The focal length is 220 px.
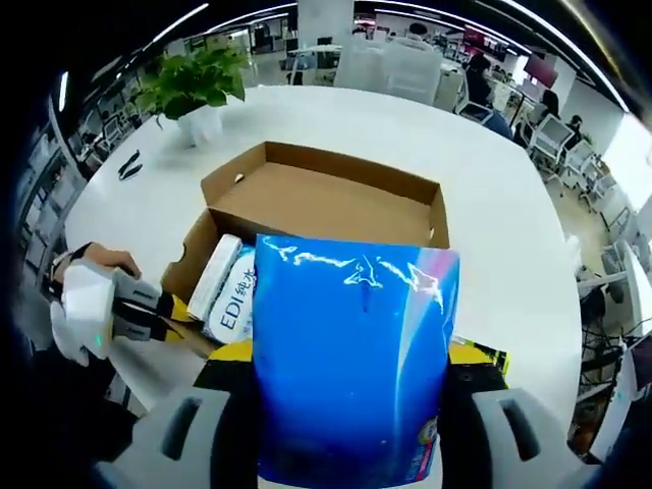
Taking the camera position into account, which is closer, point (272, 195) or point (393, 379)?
point (393, 379)

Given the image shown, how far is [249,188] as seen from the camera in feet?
0.949

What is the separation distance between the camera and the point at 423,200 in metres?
0.311

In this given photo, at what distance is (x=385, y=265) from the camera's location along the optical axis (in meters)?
0.086

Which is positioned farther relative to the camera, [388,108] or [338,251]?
[388,108]

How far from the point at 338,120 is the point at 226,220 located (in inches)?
18.97

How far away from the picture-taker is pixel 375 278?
84 mm

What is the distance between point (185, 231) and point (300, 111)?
1.729 ft

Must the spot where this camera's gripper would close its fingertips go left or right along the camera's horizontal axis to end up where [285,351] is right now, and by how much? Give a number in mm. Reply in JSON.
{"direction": "left", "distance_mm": 33}

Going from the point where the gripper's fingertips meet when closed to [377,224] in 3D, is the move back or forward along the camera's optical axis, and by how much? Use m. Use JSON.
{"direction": "forward", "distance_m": 0.137}

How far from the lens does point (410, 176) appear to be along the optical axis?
0.979 ft

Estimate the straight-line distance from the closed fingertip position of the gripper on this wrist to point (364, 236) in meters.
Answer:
0.138

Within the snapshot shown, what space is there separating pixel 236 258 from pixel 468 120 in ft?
3.196

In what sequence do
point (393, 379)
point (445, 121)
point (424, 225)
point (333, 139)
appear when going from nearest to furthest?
1. point (393, 379)
2. point (424, 225)
3. point (333, 139)
4. point (445, 121)

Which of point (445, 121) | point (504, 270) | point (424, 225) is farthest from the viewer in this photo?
point (445, 121)

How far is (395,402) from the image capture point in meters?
0.069

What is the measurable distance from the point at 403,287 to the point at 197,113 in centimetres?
69.2

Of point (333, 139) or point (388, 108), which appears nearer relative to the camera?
point (333, 139)

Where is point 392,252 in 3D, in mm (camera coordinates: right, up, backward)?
(21, -1, -87)

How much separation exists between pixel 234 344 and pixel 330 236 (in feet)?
0.541

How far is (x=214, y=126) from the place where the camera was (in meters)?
0.518

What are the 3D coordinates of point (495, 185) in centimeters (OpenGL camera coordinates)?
(41.2, 16.9, -45.0)

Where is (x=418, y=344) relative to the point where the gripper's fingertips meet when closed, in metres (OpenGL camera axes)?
(0.020, 0.017, 0.051)

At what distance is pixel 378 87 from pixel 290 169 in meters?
0.795

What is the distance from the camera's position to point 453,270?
0.085 metres

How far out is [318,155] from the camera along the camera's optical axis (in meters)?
0.325

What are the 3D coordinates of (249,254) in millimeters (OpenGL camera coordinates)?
(-117, -7, -254)
